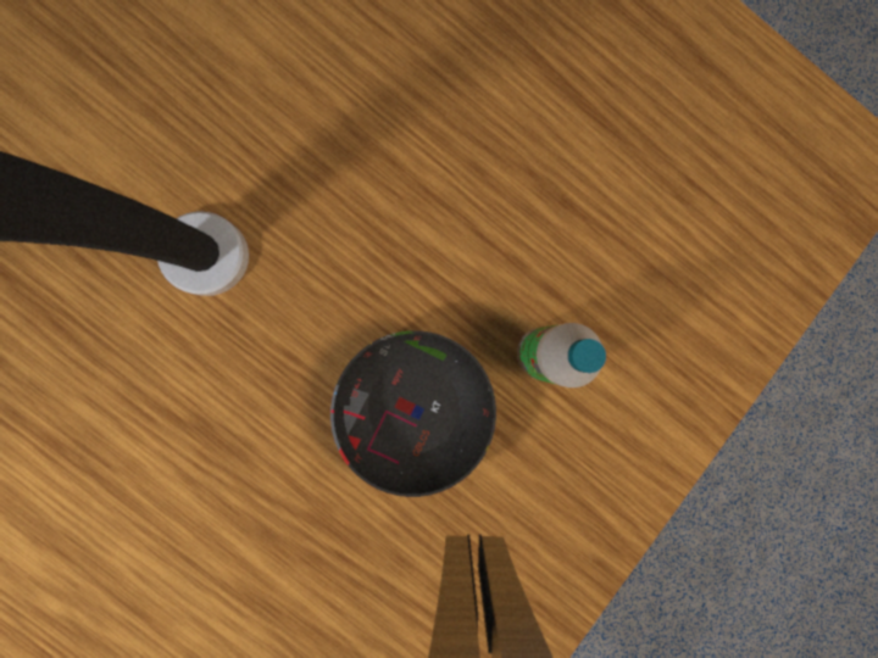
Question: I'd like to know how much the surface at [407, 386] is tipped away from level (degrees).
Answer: 0 deg

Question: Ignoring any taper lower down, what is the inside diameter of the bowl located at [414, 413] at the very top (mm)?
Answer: 165 mm

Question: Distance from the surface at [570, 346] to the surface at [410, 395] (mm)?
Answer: 191 mm

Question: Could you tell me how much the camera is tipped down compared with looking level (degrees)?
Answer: 85 deg

